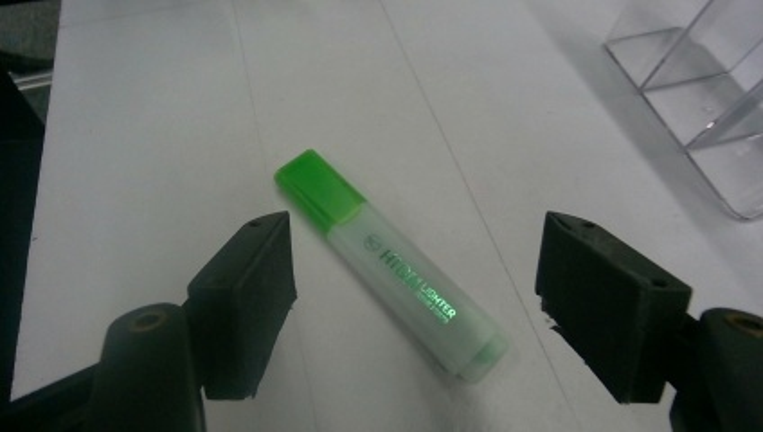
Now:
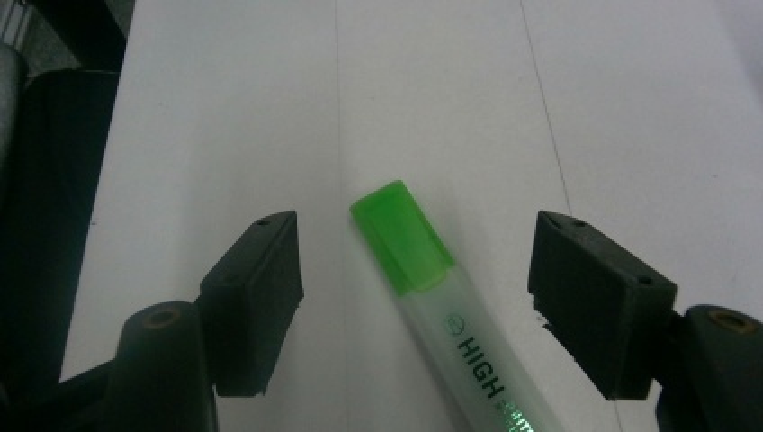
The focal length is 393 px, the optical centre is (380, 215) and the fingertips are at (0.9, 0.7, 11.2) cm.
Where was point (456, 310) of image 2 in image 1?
[372, 233]
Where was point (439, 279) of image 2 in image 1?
[355, 212]
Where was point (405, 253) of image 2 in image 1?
[324, 198]
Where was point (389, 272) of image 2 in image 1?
[314, 218]
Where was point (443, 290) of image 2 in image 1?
[360, 221]
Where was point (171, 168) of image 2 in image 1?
[107, 180]
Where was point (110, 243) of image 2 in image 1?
[53, 253]
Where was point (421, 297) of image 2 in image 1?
[343, 230]
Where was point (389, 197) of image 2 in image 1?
[304, 161]
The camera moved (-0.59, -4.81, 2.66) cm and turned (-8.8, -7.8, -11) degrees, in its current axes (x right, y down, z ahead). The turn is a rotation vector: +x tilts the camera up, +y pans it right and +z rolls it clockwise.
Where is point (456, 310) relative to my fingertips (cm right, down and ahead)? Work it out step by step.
Same point in image 1: (372, 233)
Lens distortion: small
Corrected for the turn = (372, 233) rotated by (8.8, 7.8, 11) degrees = (428, 176)
Parallax in y = 176 - 310 = -134 px
Pixels from centre = 176 - 215 = -39 px
Depth = (focal length × move down - pixels from centre × move ahead) / parallax = (393 × (-4.81) - (-39) × 2.66) / (-134) = (-1890.33 - (-103.74)) / (-134) = -1786.59 / (-134) = 13.3 cm
Right of the camera = (x - centre x) × depth / focal length = (456 - 380) × 13.3 / 393 = 2.6 cm
Down from the camera = (y - centre y) × depth / focal length = (310 - 215) × 13.3 / 393 = 3.2 cm
From the fingertips = (right, down, depth) - fingertips = (2.6, 3.2, 13.3) - (0.9, 0.7, 11.2) = (1.7, 2.5, 2.1) cm
Between the fingers? no
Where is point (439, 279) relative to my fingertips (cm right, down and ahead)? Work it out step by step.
Same point in image 1: (355, 212)
Lens distortion: small
Corrected for the turn = (355, 212) rotated by (8.8, 7.8, 11) degrees = (415, 152)
Parallax in y = 152 - 279 = -127 px
Pixels from centre = 152 - 215 = -63 px
Depth = (focal length × move down - pixels from centre × move ahead) / parallax = (393 × (-4.81) - (-63) × 2.66) / (-127) = (-1890.33 - (-167.58)) / (-127) = -1722.75 / (-127) = 13.6 cm
Right of the camera = (x - centre x) × depth / focal length = (439 - 380) × 13.6 / 393 = 2.0 cm
Down from the camera = (y - centre y) × depth / focal length = (279 - 215) × 13.6 / 393 = 2.2 cm
From the fingertips = (right, down, depth) - fingertips = (2.0, 2.2, 13.6) - (0.9, 0.7, 11.2) = (1.1, 1.5, 2.4) cm
Between the fingers? no
